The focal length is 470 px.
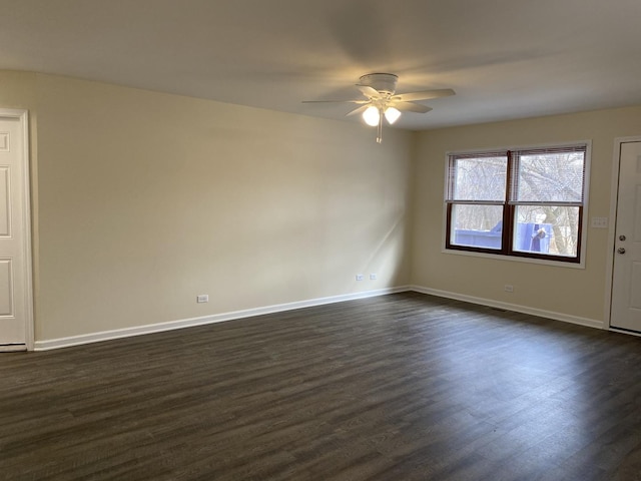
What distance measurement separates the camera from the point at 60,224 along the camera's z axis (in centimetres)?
434

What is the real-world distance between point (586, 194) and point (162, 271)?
4889 millimetres

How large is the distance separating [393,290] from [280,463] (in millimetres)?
4948

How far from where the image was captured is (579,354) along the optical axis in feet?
14.7

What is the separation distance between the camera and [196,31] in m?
3.07

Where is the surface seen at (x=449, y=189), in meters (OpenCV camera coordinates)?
(1.93, -0.76, 7.01)

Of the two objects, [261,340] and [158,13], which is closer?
[158,13]

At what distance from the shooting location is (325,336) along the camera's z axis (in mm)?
4906

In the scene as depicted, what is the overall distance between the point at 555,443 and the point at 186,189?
405 centimetres

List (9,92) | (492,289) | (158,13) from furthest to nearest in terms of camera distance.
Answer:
(492,289) > (9,92) > (158,13)

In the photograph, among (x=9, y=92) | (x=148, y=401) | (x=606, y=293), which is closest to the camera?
(x=148, y=401)

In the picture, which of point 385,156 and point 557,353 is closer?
point 557,353

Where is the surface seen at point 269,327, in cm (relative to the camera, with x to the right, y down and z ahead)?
(-56, 96, 520)

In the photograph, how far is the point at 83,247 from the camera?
14.7 feet

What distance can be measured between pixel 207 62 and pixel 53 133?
65.6 inches

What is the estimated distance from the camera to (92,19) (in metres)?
2.90

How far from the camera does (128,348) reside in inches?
174

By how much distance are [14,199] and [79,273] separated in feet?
2.81

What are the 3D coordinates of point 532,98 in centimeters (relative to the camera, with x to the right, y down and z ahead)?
(218, -146, 482)

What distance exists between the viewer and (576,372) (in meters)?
3.99

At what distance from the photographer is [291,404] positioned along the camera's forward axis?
3277 mm

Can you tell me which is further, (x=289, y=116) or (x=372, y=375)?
(x=289, y=116)

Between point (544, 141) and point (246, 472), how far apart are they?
523cm
